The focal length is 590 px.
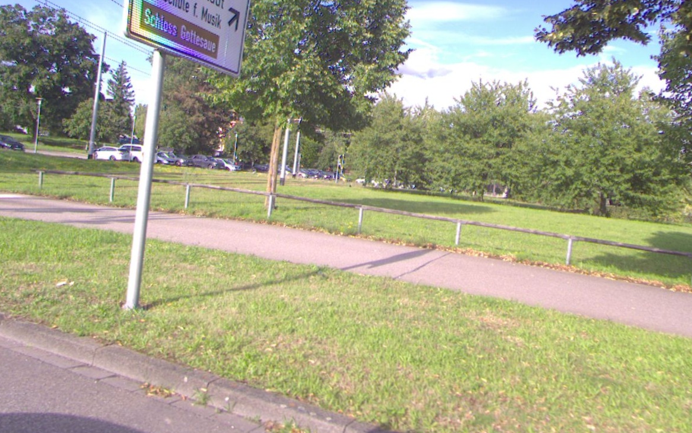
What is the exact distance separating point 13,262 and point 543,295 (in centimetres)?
683

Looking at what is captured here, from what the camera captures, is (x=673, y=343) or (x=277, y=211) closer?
(x=673, y=343)

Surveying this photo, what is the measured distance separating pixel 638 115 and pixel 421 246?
89.7ft

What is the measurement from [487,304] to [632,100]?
111 ft

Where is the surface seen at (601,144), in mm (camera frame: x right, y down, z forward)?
(15740, -4266, 34854)

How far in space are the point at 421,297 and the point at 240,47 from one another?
3644 millimetres

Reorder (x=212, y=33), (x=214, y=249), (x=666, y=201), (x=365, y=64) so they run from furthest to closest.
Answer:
(x=666, y=201) > (x=365, y=64) > (x=214, y=249) > (x=212, y=33)

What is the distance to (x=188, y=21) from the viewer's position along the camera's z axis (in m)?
5.68

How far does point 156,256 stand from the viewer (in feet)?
27.3

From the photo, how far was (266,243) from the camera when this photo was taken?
10.9 meters

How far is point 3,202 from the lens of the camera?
45.2 ft

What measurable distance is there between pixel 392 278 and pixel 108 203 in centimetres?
967

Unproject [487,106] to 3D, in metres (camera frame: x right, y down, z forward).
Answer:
(11.05, -8.27, 44.82)

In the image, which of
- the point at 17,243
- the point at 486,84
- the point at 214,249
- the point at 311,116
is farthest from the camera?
the point at 486,84

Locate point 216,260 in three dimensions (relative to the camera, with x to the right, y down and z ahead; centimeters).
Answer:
(-184, 60, 863)

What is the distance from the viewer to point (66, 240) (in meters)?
8.48

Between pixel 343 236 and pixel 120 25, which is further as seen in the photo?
pixel 343 236

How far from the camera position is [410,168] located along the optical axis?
4927cm

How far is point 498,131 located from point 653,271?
3138 centimetres

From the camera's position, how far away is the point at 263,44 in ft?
51.5

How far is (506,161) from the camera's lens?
42873 mm

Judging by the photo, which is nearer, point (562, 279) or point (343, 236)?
point (562, 279)

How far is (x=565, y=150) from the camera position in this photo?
36.4m
